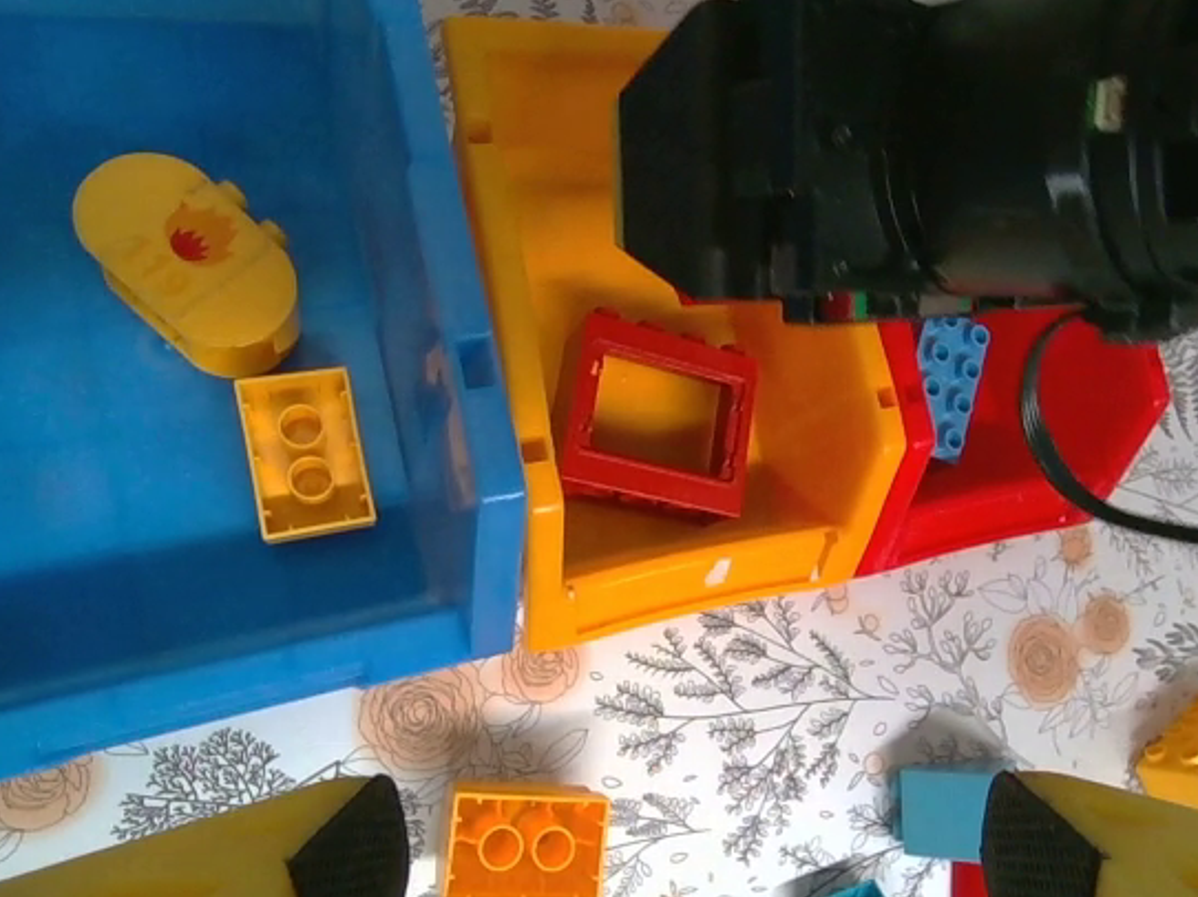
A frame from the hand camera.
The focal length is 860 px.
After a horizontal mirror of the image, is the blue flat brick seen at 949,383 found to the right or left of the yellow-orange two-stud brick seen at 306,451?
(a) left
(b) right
a

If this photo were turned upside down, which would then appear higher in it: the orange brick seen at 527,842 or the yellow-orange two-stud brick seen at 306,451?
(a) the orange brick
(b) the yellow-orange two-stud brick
a

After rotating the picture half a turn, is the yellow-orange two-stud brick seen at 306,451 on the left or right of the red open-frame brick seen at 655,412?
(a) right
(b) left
a

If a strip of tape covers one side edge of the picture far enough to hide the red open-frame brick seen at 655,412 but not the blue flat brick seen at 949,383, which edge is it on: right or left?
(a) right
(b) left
b

